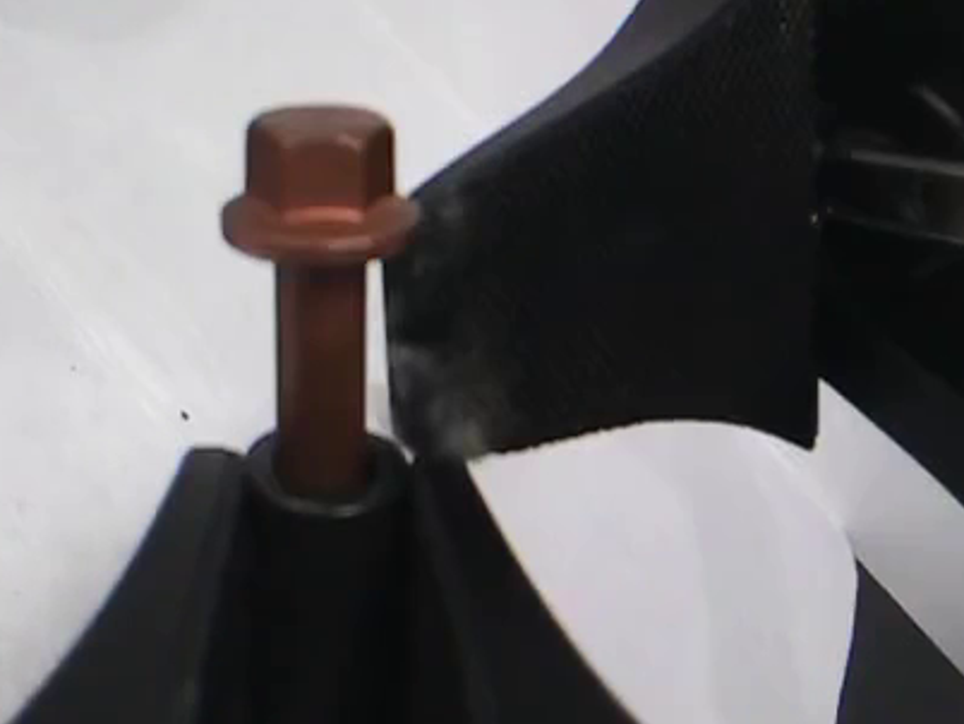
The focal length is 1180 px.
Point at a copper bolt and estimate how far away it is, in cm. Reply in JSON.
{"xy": [322, 214], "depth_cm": 9.0}
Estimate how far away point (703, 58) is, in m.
0.114
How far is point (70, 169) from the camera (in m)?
0.438
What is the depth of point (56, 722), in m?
0.078
